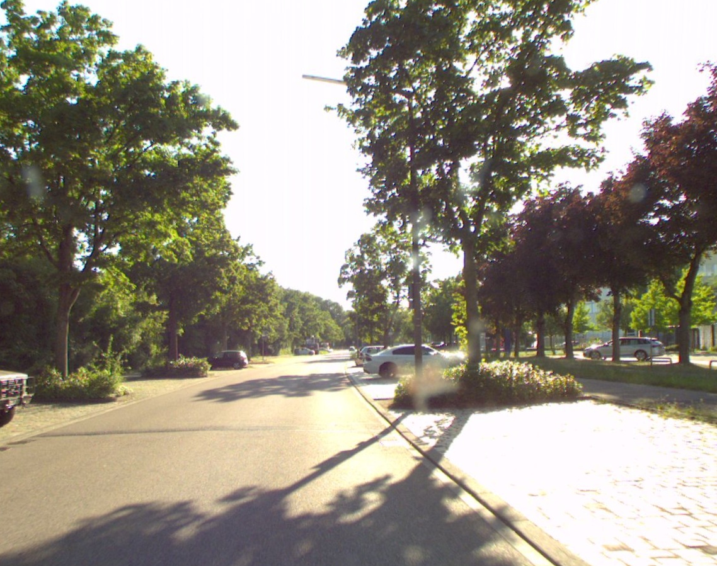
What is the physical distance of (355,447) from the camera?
376 inches

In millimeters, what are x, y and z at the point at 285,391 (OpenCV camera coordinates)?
(-2712, 3853, 21381)

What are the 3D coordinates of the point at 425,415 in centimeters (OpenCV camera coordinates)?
(136, 287, 1339)

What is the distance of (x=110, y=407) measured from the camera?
56.9 feet

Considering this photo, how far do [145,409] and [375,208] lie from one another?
8377 mm

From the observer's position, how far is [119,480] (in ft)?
22.7

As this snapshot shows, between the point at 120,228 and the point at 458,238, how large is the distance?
12797mm

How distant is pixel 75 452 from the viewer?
9.11 meters

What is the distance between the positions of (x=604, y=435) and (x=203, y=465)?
242 inches

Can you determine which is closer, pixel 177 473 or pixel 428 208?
pixel 177 473

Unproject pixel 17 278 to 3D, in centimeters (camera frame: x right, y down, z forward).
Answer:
(-1541, -25, 2569)

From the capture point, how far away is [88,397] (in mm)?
18551

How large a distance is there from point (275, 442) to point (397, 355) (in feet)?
59.7

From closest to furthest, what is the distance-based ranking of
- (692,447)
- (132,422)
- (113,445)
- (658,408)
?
(692,447)
(113,445)
(658,408)
(132,422)

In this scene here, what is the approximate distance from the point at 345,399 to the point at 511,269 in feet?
96.1

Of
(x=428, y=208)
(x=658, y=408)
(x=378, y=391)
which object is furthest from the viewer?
(x=378, y=391)

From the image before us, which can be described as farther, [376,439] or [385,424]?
[385,424]

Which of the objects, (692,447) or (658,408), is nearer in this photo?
(692,447)

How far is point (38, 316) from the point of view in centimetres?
2667

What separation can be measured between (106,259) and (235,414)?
907 centimetres

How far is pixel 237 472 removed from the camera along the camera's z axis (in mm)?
7295

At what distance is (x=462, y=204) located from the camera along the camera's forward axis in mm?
16079

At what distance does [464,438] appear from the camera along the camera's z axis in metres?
9.97
